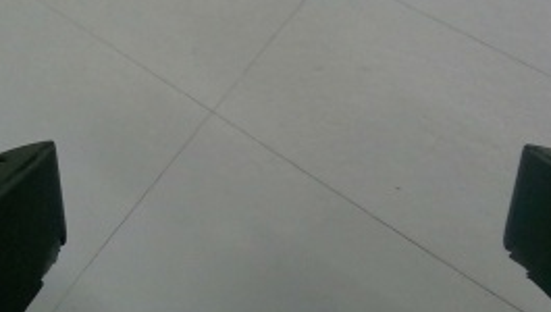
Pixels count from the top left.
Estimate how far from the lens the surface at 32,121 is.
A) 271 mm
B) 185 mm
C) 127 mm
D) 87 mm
B
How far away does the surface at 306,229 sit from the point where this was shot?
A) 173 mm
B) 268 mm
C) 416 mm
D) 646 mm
A
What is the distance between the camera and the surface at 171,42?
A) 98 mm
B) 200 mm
B
